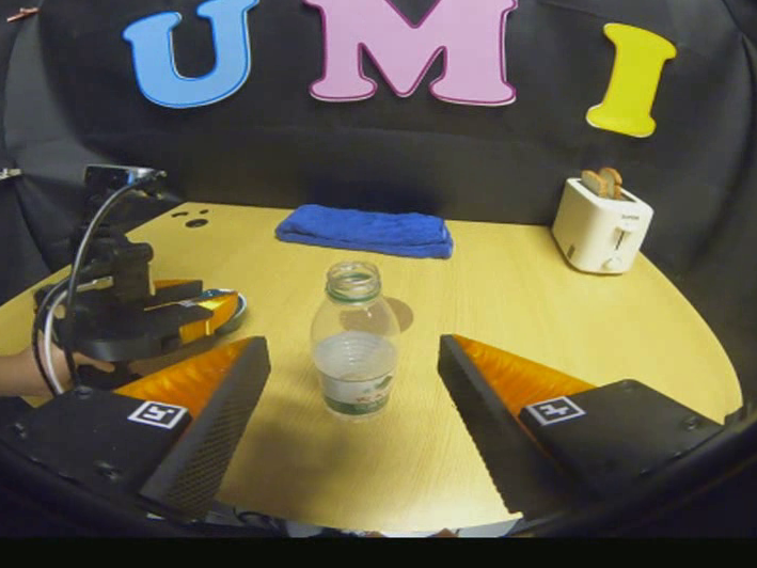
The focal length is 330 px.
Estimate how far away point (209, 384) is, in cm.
9.7
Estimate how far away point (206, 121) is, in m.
0.615
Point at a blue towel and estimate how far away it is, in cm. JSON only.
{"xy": [342, 229], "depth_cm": 67.0}
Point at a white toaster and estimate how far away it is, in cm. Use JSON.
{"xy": [598, 223], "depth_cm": 44.0}
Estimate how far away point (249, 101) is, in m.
0.574
